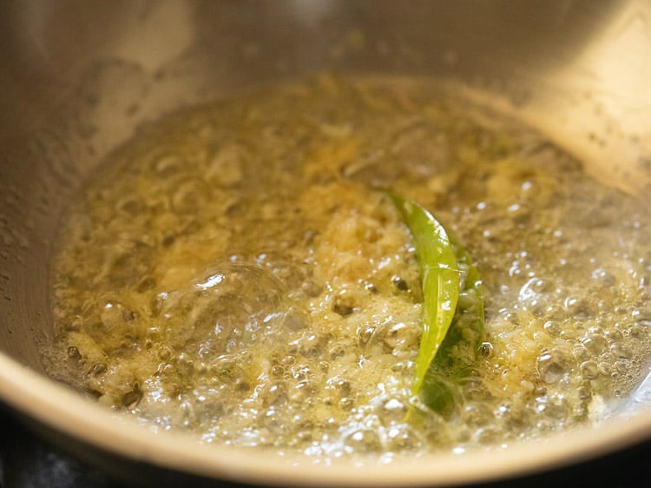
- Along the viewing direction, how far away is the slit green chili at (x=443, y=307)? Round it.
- 25cm
